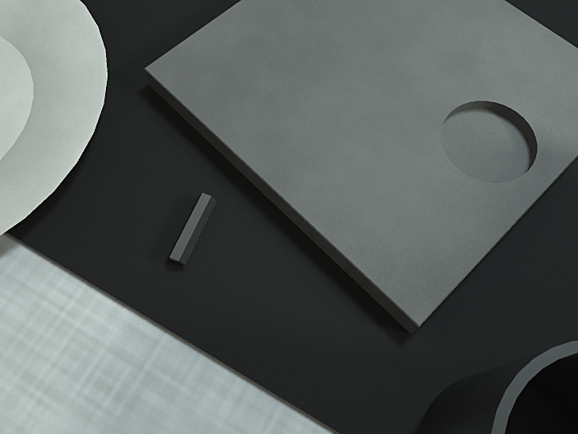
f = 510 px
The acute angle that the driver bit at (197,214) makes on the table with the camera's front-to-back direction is 22 degrees.
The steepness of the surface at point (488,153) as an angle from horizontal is 0 degrees.
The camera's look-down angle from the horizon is 67 degrees.
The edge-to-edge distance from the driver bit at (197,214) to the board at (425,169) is 18 mm.
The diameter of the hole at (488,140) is 43 mm.
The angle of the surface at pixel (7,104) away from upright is 90 degrees.
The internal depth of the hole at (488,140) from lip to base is 6 mm.
